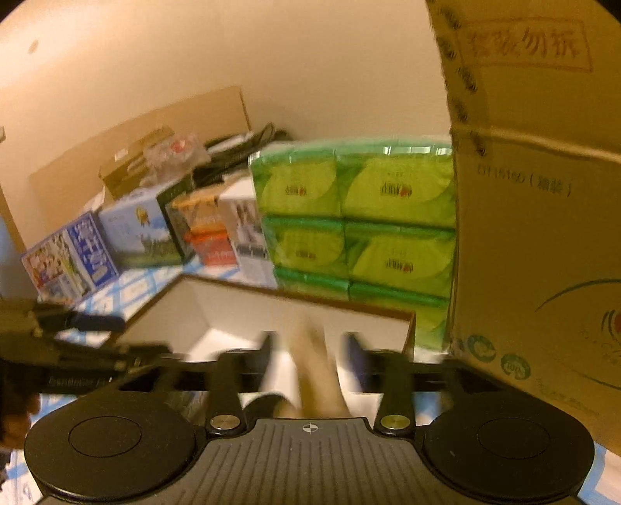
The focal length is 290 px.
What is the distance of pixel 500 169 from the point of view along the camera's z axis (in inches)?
6.88

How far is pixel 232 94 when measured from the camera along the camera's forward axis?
57.56 inches

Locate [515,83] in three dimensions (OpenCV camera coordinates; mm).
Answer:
(136, -122, 126)

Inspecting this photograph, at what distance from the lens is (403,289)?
330 millimetres

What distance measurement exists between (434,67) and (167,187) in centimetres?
79.1

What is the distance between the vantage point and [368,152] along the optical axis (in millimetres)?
279

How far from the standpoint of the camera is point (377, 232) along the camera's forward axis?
315mm

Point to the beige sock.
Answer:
(318, 372)

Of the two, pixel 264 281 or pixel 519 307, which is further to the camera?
pixel 264 281

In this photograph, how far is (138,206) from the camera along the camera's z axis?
633 mm

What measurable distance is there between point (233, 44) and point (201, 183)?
3.067 feet

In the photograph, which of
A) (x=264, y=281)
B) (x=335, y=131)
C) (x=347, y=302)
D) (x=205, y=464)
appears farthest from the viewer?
(x=335, y=131)

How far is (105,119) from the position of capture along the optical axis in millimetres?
1123

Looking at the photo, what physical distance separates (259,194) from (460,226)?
0.858ft

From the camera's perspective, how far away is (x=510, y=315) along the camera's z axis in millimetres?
223

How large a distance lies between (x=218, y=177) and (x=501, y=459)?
123.1cm

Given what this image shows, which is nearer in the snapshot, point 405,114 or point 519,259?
point 519,259

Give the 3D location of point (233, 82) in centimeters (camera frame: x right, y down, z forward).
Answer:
(-46.3, -111.8, 145.8)
